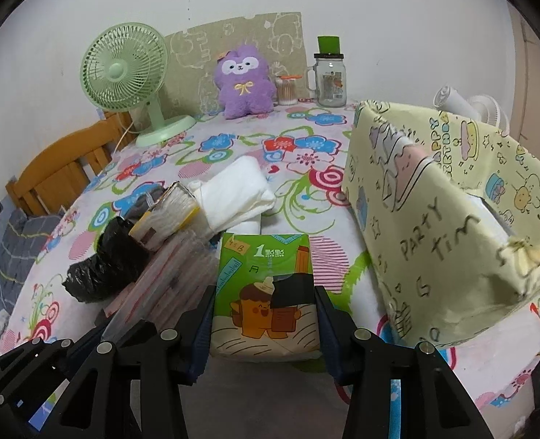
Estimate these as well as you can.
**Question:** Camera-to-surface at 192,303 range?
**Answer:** About 12.9 centimetres from the camera.

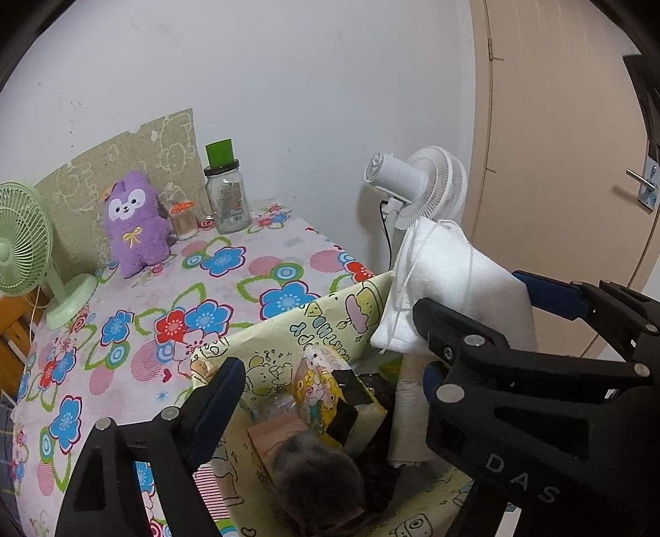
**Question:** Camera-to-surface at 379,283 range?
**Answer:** About 19.6 centimetres from the camera.

